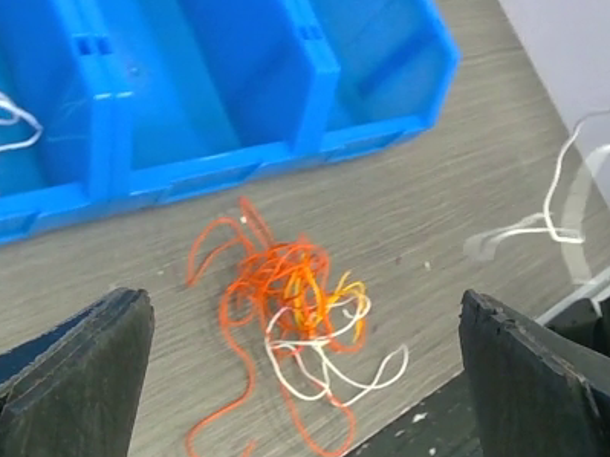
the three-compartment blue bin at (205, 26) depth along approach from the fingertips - 34.8 centimetres
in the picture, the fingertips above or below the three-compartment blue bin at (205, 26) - below
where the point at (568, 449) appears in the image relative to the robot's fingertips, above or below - below
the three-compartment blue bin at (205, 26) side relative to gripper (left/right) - left
